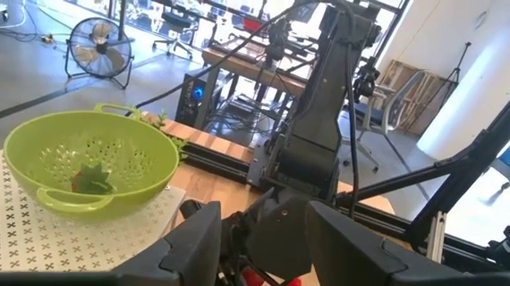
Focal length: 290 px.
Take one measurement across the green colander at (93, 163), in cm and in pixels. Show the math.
Real span ≈ 14.6 cm
Endpoints: (15, 178), (174, 148)
Span in the image = √((174 - 15)² + (178 - 148)²) = 162 px
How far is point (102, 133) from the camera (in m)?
0.339
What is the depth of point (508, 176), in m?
3.446
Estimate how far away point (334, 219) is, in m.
0.088
